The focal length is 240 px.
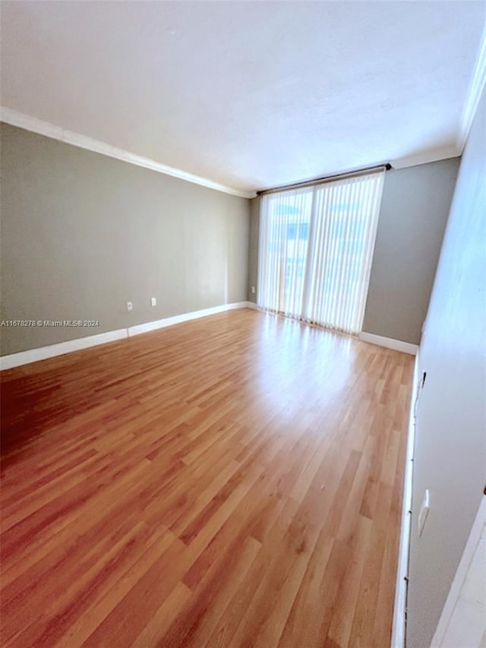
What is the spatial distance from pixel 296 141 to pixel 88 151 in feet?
7.61

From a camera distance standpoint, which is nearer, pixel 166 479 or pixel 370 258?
pixel 166 479

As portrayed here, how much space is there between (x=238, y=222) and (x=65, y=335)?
3.57m

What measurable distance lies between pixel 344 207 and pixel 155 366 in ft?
11.1

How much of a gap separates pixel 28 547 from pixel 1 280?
2.35 meters

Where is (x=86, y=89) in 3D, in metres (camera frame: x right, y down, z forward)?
(-1.18, -1.77, 1.82)

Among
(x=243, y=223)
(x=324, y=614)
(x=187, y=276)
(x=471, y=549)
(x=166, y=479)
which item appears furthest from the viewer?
(x=243, y=223)

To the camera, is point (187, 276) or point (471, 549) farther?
point (187, 276)

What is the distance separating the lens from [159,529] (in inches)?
44.4

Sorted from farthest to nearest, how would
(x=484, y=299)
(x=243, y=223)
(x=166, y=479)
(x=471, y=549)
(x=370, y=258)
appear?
(x=243, y=223)
(x=370, y=258)
(x=166, y=479)
(x=484, y=299)
(x=471, y=549)

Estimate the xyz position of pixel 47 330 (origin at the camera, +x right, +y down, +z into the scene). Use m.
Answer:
(-2.20, 0.07, 2.72)

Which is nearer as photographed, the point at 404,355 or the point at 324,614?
the point at 324,614

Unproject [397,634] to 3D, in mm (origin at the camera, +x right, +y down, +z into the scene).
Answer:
(527, 1058, 823)

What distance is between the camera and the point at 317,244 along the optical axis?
12.8ft

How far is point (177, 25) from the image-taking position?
127cm

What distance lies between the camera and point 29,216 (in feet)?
8.00

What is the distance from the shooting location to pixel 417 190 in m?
2.88

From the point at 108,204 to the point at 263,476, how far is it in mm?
3370

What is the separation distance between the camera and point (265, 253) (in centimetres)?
483

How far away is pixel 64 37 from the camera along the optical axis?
1377 millimetres

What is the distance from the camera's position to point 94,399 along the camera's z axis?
205 cm

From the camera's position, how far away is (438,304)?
1854mm

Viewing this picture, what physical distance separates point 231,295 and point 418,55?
4.05 metres
